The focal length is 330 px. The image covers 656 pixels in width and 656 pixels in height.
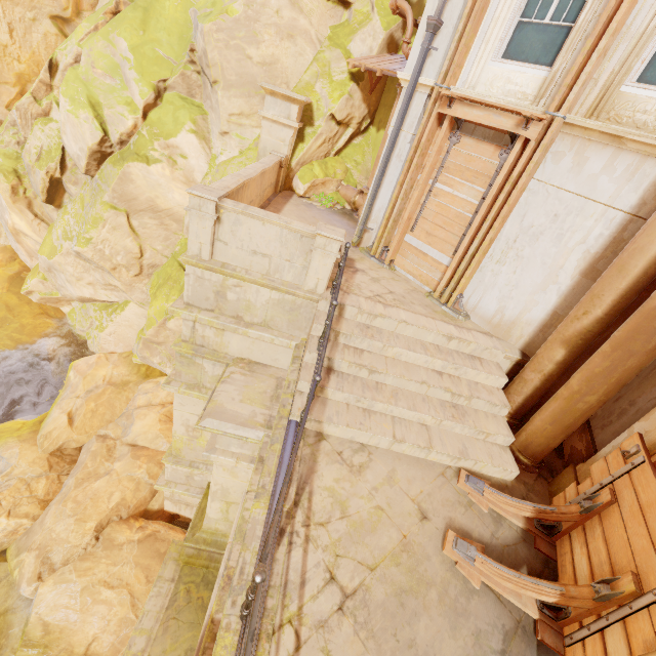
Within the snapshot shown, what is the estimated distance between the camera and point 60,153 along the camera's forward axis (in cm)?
1195

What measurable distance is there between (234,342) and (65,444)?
27.4 feet

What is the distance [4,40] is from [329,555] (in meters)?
18.3

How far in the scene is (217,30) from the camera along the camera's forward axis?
9.45 m

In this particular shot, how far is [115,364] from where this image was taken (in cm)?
1325

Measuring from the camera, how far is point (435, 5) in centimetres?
609

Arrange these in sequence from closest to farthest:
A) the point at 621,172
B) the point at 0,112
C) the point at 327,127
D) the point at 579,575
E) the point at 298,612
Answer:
1. the point at 298,612
2. the point at 579,575
3. the point at 621,172
4. the point at 327,127
5. the point at 0,112

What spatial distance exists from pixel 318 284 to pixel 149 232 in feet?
30.2

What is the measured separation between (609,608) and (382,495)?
2350mm

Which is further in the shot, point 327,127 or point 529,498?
point 327,127

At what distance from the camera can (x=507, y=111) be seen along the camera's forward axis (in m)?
5.62

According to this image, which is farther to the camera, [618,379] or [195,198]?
[195,198]

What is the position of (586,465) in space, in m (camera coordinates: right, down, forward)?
(3.70, 1.97, 4.69)

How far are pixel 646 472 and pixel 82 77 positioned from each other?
16.7 metres

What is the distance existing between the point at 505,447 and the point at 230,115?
38.3 ft

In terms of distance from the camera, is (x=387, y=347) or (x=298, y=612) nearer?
(x=298, y=612)

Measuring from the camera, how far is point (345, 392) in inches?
197

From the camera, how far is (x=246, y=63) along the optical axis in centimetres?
992

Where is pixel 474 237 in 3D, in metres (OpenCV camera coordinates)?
(2.90, -1.80, 6.52)

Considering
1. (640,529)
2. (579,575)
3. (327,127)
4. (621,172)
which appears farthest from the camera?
(327,127)

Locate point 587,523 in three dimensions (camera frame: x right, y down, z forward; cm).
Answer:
(318, 239, 401)

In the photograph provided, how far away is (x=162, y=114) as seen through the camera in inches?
428

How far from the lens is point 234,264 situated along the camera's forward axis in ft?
19.0
